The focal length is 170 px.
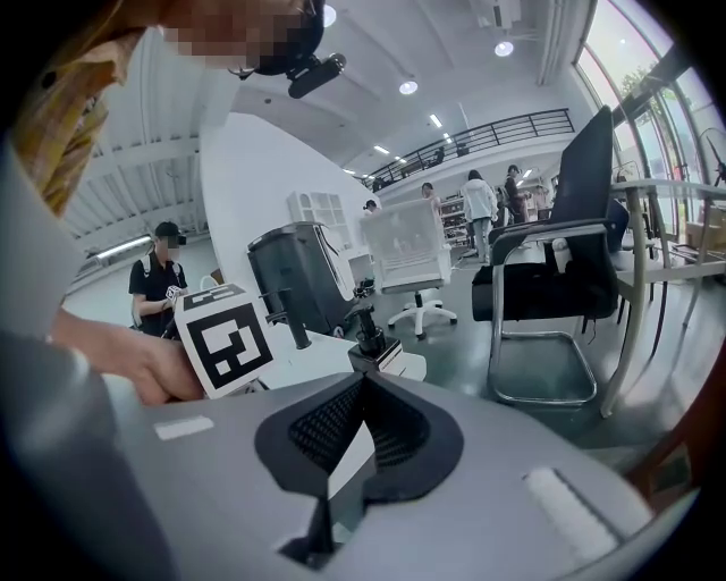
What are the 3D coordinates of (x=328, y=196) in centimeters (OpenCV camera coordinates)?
(-67.6, -163.2, 286.4)

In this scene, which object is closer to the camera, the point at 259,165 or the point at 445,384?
the point at 445,384

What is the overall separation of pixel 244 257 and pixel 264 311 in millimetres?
514

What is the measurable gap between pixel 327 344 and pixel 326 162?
3.858 metres

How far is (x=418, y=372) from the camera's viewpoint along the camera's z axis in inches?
10.75

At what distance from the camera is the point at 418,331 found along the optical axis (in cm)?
108.2

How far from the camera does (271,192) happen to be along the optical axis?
6.700 ft

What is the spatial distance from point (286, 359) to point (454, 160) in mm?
5693

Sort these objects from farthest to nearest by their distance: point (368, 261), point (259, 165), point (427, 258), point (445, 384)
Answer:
1. point (368, 261)
2. point (259, 165)
3. point (427, 258)
4. point (445, 384)

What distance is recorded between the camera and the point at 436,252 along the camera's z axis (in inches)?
38.13

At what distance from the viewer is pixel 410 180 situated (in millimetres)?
4810

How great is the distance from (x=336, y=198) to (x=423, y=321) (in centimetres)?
281.2

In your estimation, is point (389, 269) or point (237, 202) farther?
point (237, 202)

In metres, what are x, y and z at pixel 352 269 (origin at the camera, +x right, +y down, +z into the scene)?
(-0.227, -0.292, 2.863)

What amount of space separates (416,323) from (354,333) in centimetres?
56.5

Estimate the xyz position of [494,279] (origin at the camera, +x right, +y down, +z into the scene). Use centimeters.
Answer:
(34.8, -1.9, 40.2)

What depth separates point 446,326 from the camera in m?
1.140

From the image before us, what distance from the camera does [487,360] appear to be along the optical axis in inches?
28.19

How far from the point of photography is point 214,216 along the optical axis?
1112 mm

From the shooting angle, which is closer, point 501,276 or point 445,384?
point 501,276

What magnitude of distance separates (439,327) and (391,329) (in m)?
0.369

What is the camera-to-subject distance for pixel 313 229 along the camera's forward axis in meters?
1.343

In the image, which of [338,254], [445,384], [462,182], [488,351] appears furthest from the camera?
[462,182]
